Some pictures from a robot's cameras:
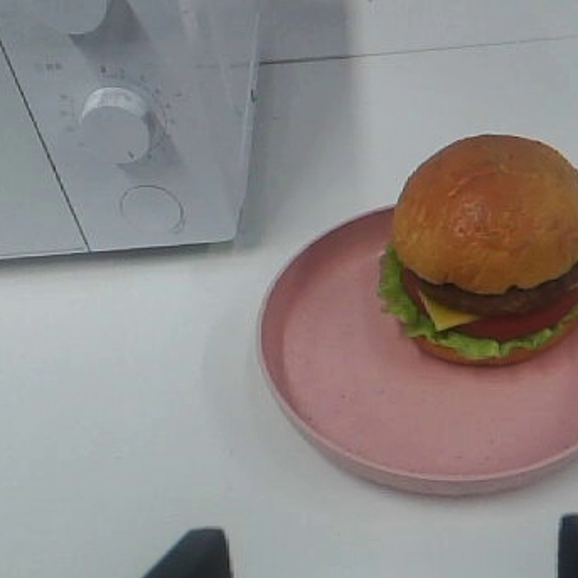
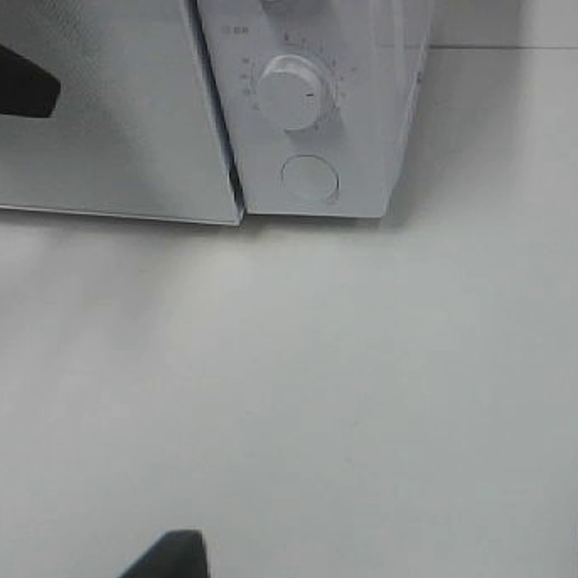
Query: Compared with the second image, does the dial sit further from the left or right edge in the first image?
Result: right
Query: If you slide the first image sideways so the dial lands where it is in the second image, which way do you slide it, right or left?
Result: right
